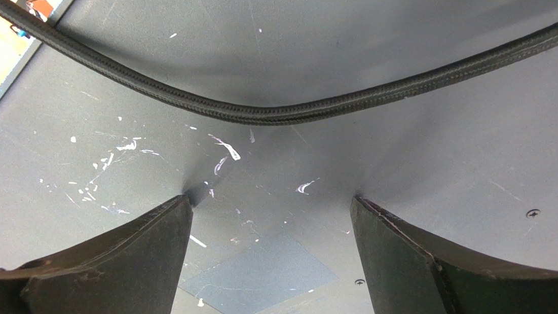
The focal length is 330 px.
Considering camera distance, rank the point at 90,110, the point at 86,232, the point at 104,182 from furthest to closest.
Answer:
the point at 86,232 → the point at 104,182 → the point at 90,110

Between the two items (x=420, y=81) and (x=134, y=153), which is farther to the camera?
(x=134, y=153)

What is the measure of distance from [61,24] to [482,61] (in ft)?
0.468

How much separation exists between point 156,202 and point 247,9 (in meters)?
0.099

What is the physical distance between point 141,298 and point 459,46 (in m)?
0.129

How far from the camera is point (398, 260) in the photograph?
0.323 ft

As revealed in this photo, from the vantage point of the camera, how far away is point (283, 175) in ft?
0.473

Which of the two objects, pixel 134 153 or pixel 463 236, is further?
pixel 463 236

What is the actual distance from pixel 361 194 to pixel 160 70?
0.099 meters

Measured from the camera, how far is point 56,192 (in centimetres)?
15.3

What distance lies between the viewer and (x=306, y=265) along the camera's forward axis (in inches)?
7.15

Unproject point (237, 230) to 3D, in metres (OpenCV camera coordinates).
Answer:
(-0.021, 0.037, 0.166)

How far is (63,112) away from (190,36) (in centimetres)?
6.3

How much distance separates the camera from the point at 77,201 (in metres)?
0.156

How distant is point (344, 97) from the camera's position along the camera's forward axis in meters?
0.121

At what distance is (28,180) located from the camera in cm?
14.9

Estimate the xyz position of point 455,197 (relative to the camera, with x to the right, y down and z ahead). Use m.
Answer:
(0.081, 0.018, 0.148)

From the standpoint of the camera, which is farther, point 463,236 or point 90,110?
point 463,236

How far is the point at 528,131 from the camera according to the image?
0.418ft

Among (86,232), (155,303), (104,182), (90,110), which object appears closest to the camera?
(155,303)

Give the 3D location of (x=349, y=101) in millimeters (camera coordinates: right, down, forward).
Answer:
(26, -20, 121)

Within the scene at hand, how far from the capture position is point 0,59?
0.380ft

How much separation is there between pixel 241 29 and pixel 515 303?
10.0 cm
